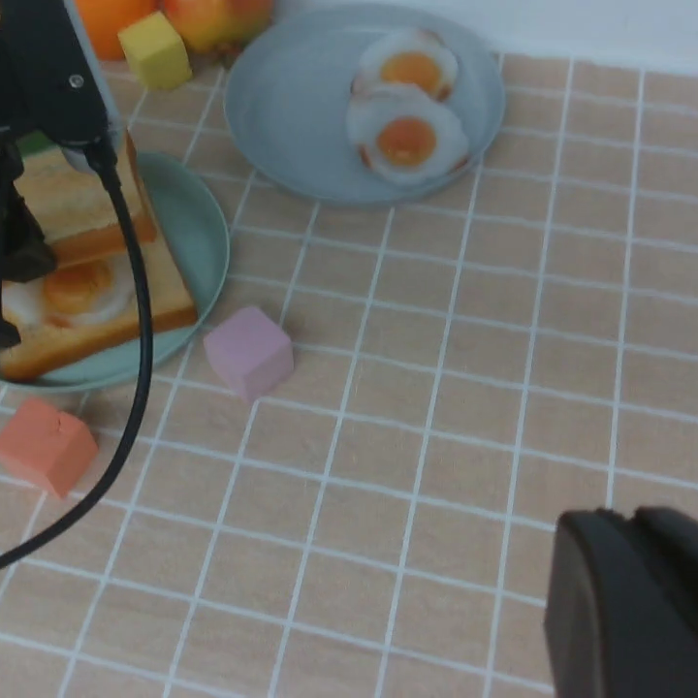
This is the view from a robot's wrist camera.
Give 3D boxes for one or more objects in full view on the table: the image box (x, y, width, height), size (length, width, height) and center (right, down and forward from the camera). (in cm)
- purple cube: [204, 306, 90, 96]; [3.8, 3.6, 3.5]; [-5.6, 0.6, 48.7] cm

